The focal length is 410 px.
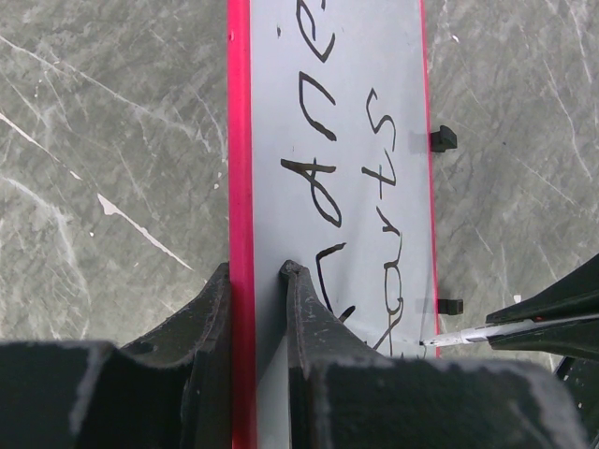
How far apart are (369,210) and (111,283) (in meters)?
0.228

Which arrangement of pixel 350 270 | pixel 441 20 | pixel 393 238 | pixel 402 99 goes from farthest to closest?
pixel 441 20, pixel 402 99, pixel 393 238, pixel 350 270

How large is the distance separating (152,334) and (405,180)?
9.52 inches

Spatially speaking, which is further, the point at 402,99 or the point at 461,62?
the point at 461,62

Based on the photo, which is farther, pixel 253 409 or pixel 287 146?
pixel 287 146

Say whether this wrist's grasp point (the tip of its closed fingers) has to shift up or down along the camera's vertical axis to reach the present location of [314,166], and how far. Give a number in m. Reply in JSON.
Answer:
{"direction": "up", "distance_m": 0.042}

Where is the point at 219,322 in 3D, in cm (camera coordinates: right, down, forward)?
(-2.0, 2.4, 9.8)

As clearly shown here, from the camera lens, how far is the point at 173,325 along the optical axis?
0.089 meters

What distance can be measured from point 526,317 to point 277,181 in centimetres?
20.1

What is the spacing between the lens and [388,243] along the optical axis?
0.250 metres

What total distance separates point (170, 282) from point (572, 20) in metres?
0.488

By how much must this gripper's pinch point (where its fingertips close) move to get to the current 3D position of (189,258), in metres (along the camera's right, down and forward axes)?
(-0.082, 0.011, 0.192)

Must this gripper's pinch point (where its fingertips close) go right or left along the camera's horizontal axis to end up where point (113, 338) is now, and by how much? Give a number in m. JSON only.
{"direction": "left", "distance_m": 0.141}

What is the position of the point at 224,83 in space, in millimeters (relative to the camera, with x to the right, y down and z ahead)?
(-68, -126, 360)

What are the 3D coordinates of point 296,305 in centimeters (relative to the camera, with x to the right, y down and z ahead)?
(-0.1, 2.0, 10.2)

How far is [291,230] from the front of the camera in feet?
0.478

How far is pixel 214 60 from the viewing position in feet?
1.180

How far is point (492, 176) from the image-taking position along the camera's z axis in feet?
1.320

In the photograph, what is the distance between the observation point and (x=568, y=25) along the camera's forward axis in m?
0.435

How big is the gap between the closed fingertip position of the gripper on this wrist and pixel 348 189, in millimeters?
69

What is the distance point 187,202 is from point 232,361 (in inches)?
9.69

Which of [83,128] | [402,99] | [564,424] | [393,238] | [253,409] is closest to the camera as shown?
[564,424]

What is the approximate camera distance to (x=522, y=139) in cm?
41.2

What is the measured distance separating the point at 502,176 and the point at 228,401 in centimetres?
37.8

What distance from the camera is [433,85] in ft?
1.309

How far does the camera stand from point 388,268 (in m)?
0.247

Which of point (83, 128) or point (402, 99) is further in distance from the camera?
point (83, 128)
